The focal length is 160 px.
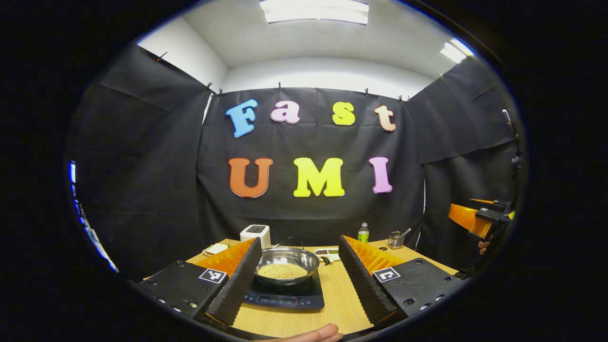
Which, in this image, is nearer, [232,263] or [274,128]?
[232,263]

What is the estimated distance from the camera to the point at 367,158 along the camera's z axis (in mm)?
1046

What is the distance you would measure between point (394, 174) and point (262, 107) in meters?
1.209

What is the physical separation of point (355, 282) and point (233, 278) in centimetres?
8.6

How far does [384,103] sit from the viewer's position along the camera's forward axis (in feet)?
3.748

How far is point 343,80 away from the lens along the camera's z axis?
1.420 metres

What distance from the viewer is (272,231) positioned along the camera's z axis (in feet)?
3.030

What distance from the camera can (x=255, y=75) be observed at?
1.384 m

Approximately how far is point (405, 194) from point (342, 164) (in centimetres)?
56.7

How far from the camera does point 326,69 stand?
57.20 inches

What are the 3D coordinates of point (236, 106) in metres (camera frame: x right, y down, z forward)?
(-0.564, -0.654, 1.087)

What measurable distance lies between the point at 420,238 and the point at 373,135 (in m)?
1.017

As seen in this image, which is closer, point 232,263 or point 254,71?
point 232,263

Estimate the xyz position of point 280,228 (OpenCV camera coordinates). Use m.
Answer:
(-0.149, 0.406, 0.933)

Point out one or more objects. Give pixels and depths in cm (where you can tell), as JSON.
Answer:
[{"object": "white toaster", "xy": [255, 234]}, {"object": "sandwich", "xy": [215, 248], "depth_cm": 57.4}, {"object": "green bottle", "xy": [363, 232], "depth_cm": 67.3}, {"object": "wooden table", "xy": [339, 294]}, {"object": "small utensil holder", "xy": [395, 240], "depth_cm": 63.6}, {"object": "black induction cooktop", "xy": [285, 296]}]

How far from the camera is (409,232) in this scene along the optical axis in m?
0.866

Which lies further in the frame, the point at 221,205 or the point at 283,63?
the point at 283,63

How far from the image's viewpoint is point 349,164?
3.432ft
